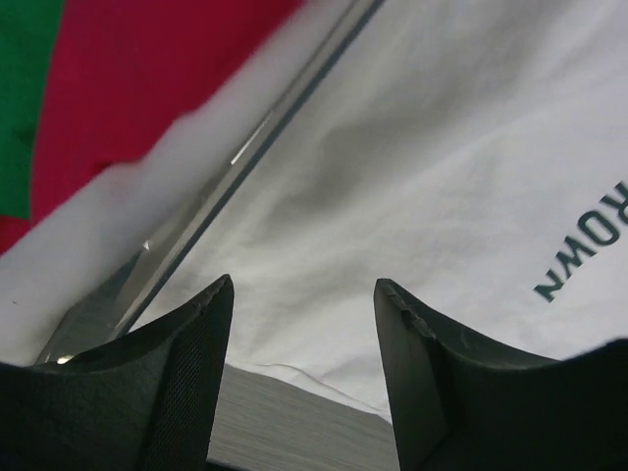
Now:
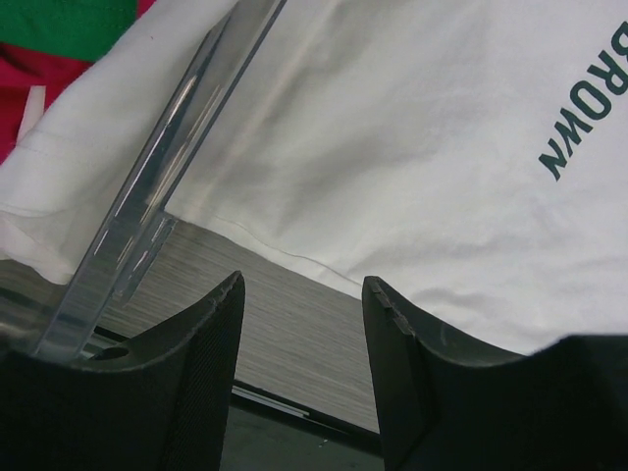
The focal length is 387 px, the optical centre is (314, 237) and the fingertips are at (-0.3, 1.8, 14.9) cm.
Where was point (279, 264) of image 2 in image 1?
[252, 371]
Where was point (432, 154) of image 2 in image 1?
[420, 284]
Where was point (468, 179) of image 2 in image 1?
[456, 305]
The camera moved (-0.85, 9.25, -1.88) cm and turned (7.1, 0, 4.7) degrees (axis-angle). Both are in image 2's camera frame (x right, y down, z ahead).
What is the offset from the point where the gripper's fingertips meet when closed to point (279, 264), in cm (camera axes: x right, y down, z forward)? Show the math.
Same point in image 1: (252, 371)
Lens distortion: small
With the camera's turn undone = (252, 371) rotated by (-7.1, 0, -4.7) degrees = (262, 432)
Shift in y = 432 − 264 = 168 px
Pixels from centre = 432 − 237 = 195 px
Depth = (focal length × move down − pixels from centre × move ahead) ÷ shift = (387 × 9.25 − 195 × (-1.88)) ÷ 168 = (3579.75 − (-366.6)) ÷ 168 = 3946.35 ÷ 168 = 23.5 cm
Right of the camera = (x − centre x) × depth ÷ focal length = (279 − 314) × 23.5 ÷ 387 = -2.1 cm
Down from the camera = (y − centre y) × depth ÷ focal length = (264 − 237) × 23.5 ÷ 387 = 1.6 cm
Offset = (right, down, depth) − fingertips = (-2.1, 1.6, 23.5) − (-0.3, 1.8, 14.9) = (-1.8, -0.2, 8.6) cm
Between the fingers? no
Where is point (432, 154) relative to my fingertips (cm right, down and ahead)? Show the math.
Same point in image 1: (420, 284)
Lens distortion: small
With the camera's turn undone = (420, 284) rotated by (-7.1, 0, -4.7) degrees = (428, 324)
Shift in y = 324 − 154 = 170 px
Pixels from centre = 324 − 237 = 87 px
Depth = (focal length × move down − pixels from centre × move ahead) ÷ shift = (387 × 9.25 − 87 × (-1.88)) ÷ 170 = (3579.75 − (-163.56)) ÷ 170 = 3743.31 ÷ 170 = 22.0 cm
Right of the camera = (x − centre x) × depth ÷ focal length = (432 − 314) × 22.0 ÷ 387 = 6.7 cm
Down from the camera = (y − centre y) × depth ÷ focal length = (154 − 237) × 22.0 ÷ 387 = -4.7 cm
Offset = (right, down, depth) − fingertips = (6.7, -4.7, 22.0) − (-0.3, 1.8, 14.9) = (7.0, -6.5, 7.1) cm
Between the fingers? no
